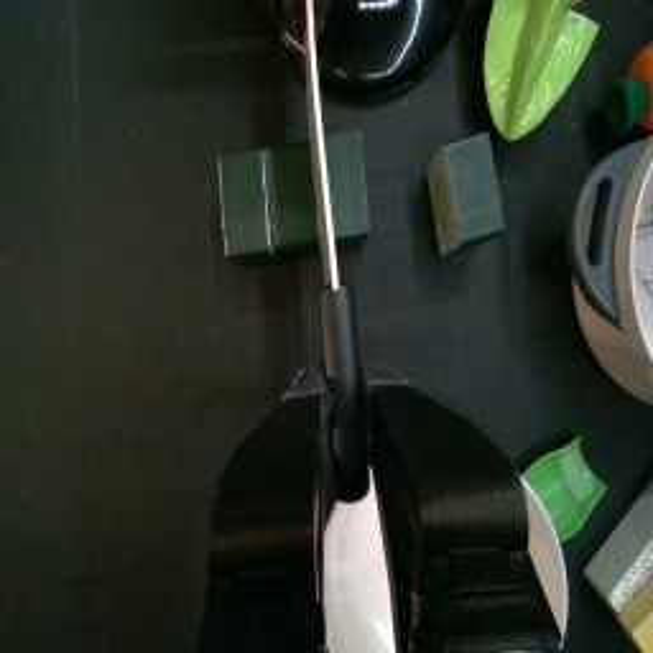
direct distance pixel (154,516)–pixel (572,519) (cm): 22.9
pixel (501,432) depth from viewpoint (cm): 22.1
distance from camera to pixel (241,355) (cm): 22.3
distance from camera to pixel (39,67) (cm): 22.5
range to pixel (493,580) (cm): 6.9
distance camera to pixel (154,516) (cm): 22.4
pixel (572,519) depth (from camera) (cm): 21.4
